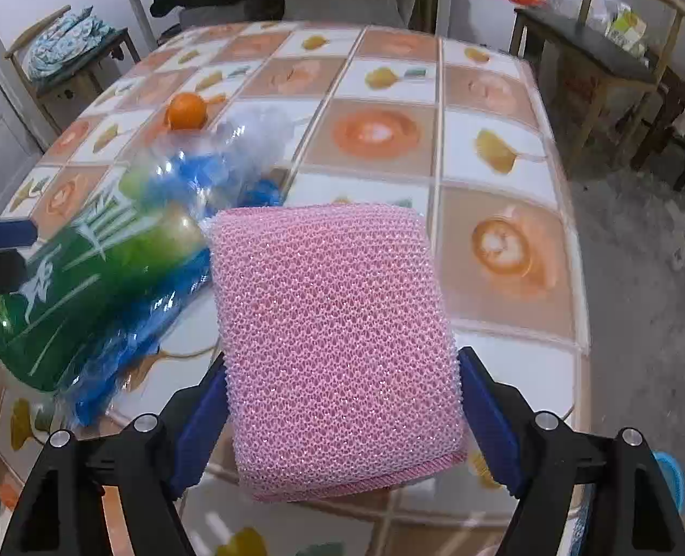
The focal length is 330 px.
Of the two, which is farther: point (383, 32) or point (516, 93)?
point (383, 32)

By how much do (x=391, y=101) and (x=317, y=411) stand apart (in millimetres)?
257

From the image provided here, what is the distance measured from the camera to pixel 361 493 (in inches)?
4.98

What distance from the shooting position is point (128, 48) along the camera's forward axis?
3.101 ft

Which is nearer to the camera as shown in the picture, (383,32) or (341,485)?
(341,485)

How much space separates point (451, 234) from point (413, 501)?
14.6cm

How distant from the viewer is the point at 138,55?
1016 millimetres

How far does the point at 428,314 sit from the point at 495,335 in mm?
70

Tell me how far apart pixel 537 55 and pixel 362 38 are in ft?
3.856

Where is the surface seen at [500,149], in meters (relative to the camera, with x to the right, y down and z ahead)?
(0.122, -0.099, 0.222)

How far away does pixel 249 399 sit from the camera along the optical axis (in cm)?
9.4

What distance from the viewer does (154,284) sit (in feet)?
0.532

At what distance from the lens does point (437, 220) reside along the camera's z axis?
193 mm

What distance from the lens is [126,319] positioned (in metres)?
0.156

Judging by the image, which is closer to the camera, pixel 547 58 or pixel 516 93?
pixel 516 93

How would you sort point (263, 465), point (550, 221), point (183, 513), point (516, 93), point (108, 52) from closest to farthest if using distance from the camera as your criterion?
1. point (263, 465)
2. point (183, 513)
3. point (550, 221)
4. point (516, 93)
5. point (108, 52)

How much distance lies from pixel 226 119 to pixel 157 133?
7.8 centimetres

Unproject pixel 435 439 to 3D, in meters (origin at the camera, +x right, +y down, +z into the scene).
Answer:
(0.031, 0.054, 0.098)

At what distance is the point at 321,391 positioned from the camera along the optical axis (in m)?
0.098

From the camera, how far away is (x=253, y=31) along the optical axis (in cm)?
39.0

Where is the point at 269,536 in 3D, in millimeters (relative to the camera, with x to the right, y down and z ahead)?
(-34, 121, 118)

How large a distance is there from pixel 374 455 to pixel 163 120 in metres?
0.351

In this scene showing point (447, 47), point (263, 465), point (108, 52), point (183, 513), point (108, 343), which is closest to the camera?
point (263, 465)
